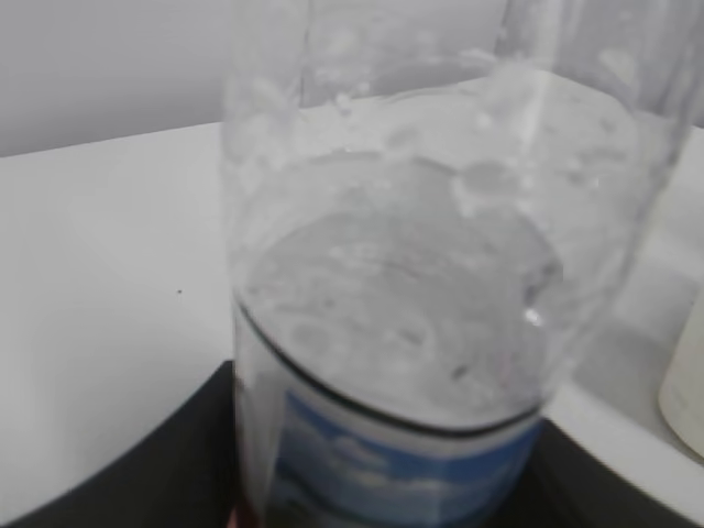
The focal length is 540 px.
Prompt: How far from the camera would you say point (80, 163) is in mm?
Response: 345mm.

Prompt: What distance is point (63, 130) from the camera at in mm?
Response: 363mm.

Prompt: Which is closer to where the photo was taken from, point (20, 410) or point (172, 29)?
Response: Point (20, 410).

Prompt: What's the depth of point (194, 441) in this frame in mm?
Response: 85mm.

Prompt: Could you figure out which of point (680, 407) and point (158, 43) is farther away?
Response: Point (158, 43).

